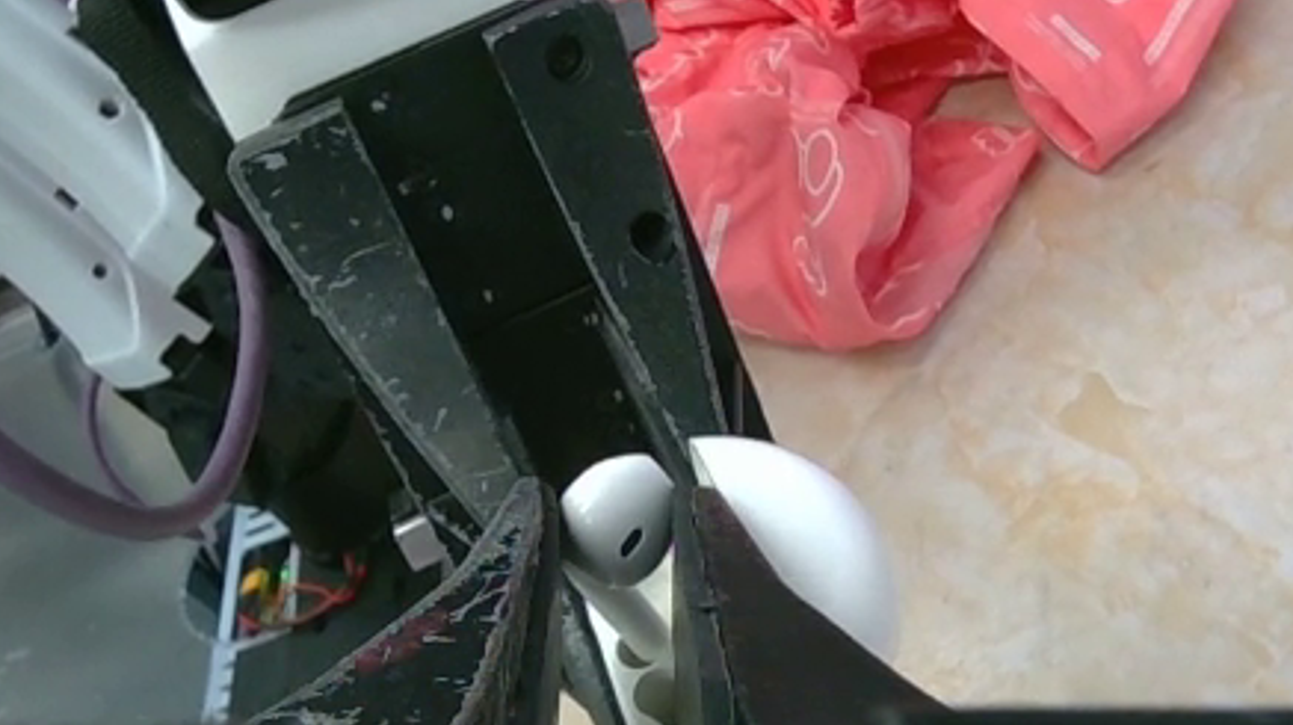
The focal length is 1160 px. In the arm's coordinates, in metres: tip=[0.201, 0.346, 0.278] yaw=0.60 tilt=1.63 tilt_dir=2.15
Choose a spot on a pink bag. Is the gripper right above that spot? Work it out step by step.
Pink bag: pixel (989, 16)
Spot straight below the gripper: (633, 507)
Offset right in the image ≈ 0.093 m
Offset up in the image ≈ 0.366 m
Image right, in the arm's axes = (cos(yaw), sin(yaw)) = (cos(0.60), sin(0.60)) = (0.825, 0.565)
Image up, in the arm's axes = (-sin(yaw), cos(yaw)) = (-0.565, 0.825)
Move = offset right × image right + offset up × image up = 0.093 × (0.825, 0.565) + 0.366 × (-0.565, 0.825) = (-0.130, 0.354) m
Target = tip + move = (0.201, 0.346) + (-0.130, 0.354) = (0.071, 0.700) m
Distance to move = √((-0.130)² + 0.354²) = 0.377 m
Lined up (within 0.02 m)? 0.377 ≥ 0.02, so no
